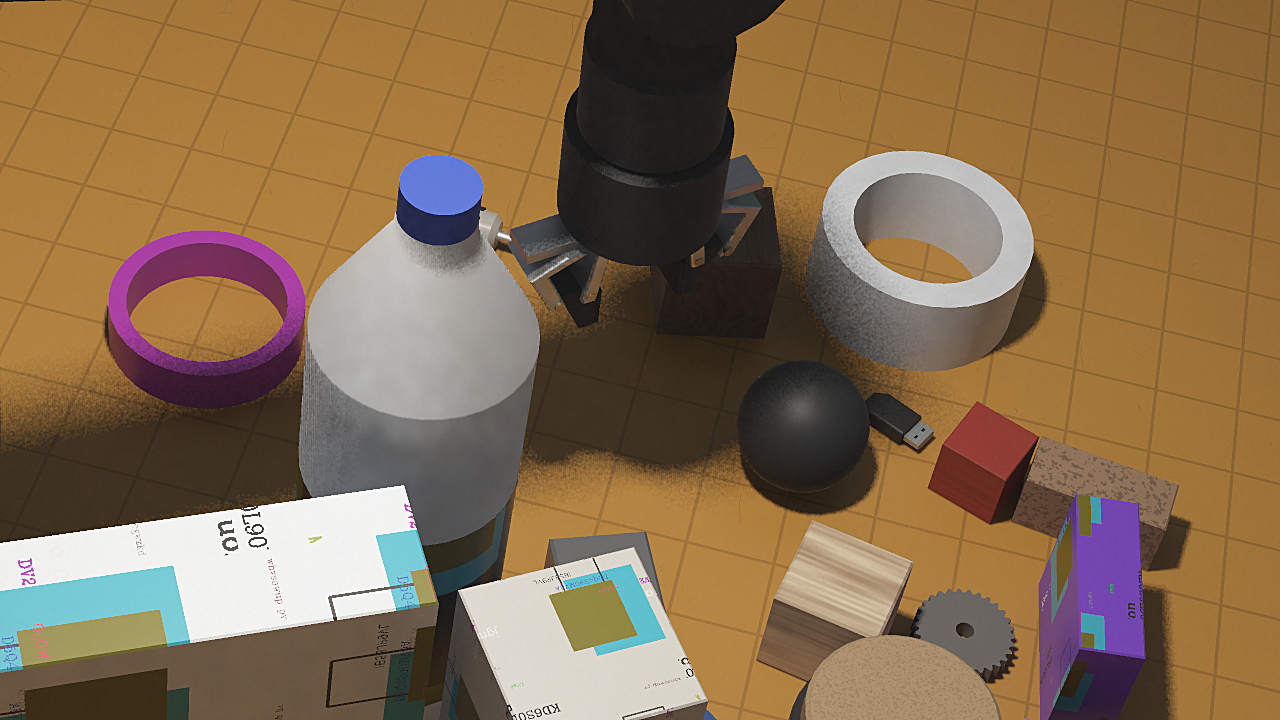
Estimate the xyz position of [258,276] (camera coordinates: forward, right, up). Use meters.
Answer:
(1.352, -0.186, 0.041)

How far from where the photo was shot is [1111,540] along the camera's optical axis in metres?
1.24

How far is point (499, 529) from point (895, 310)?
1.054ft

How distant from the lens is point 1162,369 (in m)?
1.41

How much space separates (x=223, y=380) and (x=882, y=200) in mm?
353

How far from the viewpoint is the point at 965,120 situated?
1510mm

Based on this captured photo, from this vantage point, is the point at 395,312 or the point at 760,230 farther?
the point at 760,230

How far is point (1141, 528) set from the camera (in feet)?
4.27

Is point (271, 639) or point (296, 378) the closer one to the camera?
point (271, 639)

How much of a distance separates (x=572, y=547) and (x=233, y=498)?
0.542 feet

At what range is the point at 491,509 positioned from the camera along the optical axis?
1.08 m

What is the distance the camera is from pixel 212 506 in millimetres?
1270

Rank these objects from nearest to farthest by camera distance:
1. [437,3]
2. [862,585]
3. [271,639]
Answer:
[271,639]
[862,585]
[437,3]

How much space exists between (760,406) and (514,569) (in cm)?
13.7

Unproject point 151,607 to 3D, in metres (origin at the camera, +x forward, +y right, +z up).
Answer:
(0.973, -0.171, -0.087)

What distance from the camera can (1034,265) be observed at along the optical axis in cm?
144.4

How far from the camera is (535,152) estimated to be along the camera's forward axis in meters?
1.45

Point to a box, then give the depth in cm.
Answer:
(1091,612), 120.9 cm
